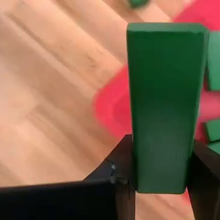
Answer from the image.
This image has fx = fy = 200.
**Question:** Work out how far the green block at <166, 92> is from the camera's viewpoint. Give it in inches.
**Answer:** 2.6 in

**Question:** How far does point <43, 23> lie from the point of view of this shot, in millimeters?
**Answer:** 249 mm

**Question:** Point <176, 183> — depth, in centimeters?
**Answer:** 8.4 cm

